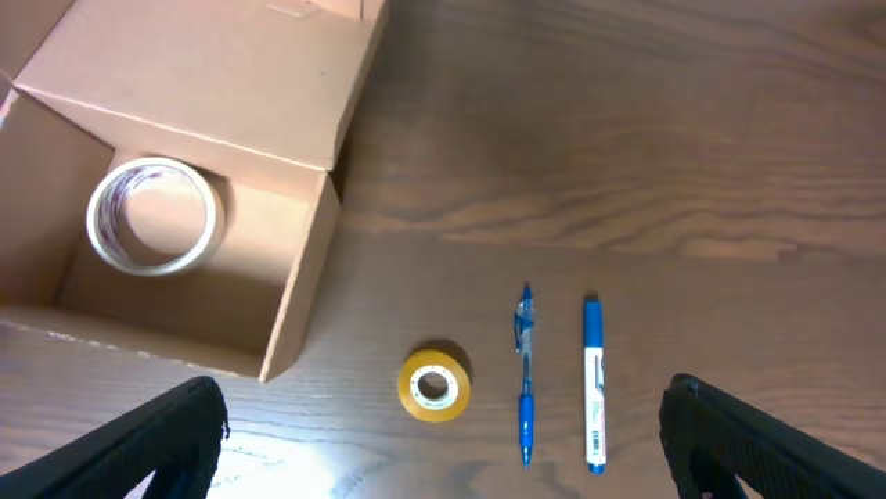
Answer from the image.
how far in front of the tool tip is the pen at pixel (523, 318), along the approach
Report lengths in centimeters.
About 24.9 cm.

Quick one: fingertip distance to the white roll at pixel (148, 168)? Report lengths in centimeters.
About 34.4 cm.

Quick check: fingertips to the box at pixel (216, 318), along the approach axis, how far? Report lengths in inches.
About 8.8 in.

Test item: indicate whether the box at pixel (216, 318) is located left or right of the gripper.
Left.

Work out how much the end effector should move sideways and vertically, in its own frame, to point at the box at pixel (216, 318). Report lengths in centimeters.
Left by 17.6 cm and down by 12.5 cm.

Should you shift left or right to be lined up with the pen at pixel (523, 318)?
Right.

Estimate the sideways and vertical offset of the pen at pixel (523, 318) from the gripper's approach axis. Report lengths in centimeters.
Right by 7.0 cm and down by 14.1 cm.

